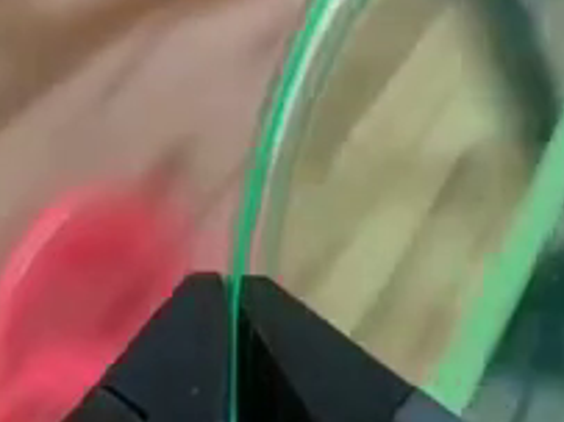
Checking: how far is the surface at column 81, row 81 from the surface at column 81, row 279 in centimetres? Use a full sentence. As the crow flies, the surface at column 81, row 81 to the surface at column 81, row 279 is 8.4cm.
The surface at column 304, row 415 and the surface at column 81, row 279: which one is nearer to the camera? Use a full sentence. Comparing the surface at column 304, row 415 and the surface at column 81, row 279, the smaller distance from the camera belongs to the surface at column 304, row 415.
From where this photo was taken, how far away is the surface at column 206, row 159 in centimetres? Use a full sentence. The range from the camera to the surface at column 206, row 159 is 44.1cm.
